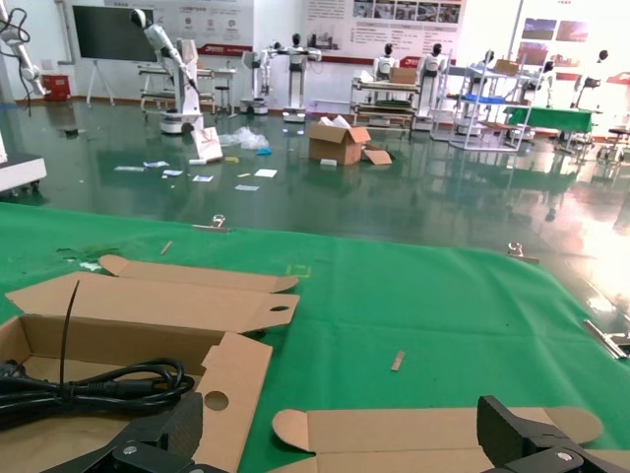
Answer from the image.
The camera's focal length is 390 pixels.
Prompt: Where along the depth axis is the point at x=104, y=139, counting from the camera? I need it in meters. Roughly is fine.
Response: The depth is 4.28 meters.

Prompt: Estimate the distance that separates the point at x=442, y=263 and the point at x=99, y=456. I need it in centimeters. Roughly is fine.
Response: approx 64 centimeters

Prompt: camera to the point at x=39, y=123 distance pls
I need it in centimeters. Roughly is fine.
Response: It's roughly 467 centimeters from the lens.

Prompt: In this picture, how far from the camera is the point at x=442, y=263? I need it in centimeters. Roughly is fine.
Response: Maybe 68 centimeters.

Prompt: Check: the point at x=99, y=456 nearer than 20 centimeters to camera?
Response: Yep.

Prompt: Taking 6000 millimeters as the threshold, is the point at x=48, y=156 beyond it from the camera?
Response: Nope.

